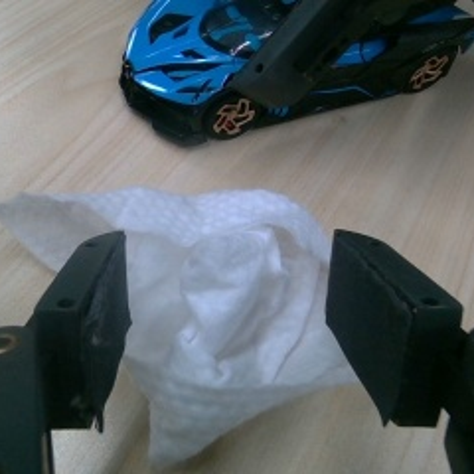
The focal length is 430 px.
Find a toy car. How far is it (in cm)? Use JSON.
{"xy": [330, 56], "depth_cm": 13.2}
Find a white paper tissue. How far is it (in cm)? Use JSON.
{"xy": [261, 344], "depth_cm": 9.3}
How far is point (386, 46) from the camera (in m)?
0.163
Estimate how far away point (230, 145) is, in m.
0.167
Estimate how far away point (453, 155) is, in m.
0.171
